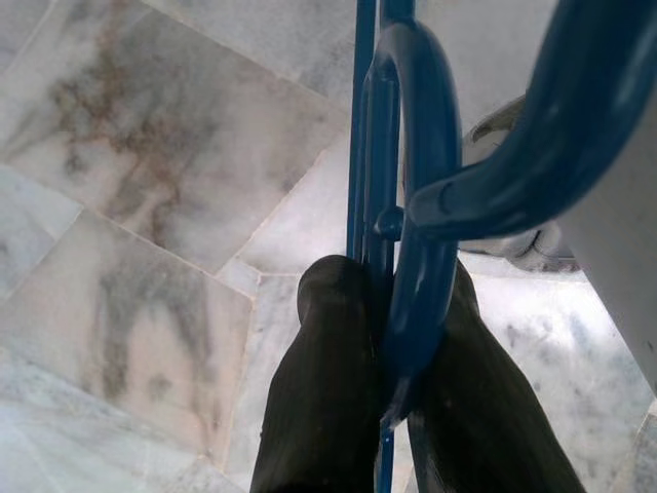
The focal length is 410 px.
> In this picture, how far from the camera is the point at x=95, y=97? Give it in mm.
~612 mm
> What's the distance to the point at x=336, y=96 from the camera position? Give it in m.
~0.566 m
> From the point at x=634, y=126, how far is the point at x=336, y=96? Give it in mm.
~553 mm
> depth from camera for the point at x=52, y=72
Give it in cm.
~61.2 cm
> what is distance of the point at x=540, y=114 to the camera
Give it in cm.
~5.2 cm
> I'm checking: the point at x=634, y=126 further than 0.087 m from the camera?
No
